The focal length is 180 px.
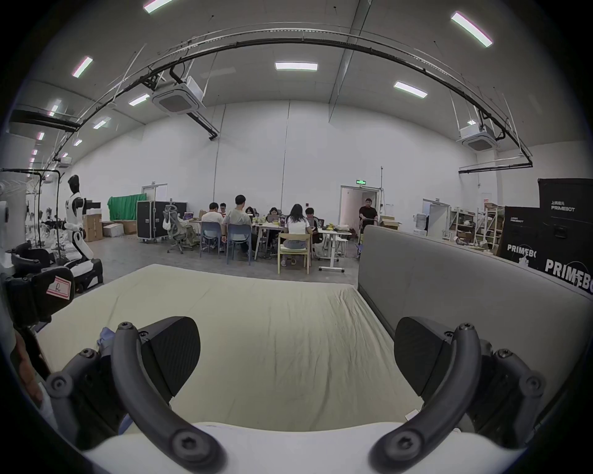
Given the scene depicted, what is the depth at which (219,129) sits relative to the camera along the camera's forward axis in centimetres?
555.1

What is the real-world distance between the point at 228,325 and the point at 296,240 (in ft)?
7.498

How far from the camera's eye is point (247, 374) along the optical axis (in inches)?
19.41

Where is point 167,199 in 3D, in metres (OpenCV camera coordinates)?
(-5.322, -1.563, 5.933)

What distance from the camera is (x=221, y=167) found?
577.9 cm

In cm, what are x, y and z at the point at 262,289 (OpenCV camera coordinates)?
(-24.6, 38.4, 123.6)

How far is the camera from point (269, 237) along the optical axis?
4.632 m

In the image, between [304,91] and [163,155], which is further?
[163,155]

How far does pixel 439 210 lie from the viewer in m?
6.407

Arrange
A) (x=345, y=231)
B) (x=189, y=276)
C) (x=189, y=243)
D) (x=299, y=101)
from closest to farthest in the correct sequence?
(x=189, y=276), (x=345, y=231), (x=189, y=243), (x=299, y=101)

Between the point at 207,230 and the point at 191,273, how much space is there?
7.756 feet

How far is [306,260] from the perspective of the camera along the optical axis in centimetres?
318.8

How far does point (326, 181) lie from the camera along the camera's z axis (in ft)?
19.248

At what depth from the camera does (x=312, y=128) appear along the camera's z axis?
18.301 feet

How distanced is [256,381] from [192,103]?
4348mm

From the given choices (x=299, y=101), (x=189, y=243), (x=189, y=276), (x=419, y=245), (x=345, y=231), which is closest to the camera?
(x=419, y=245)

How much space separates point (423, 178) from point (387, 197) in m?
2.061

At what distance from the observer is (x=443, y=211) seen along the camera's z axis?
6351 mm

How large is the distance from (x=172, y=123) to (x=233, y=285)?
8490 millimetres

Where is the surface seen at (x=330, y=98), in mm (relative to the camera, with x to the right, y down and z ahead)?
(1241, -5126, 5098)

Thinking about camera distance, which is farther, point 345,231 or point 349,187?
point 349,187

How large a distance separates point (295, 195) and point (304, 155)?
148.6cm

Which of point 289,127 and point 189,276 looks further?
point 289,127
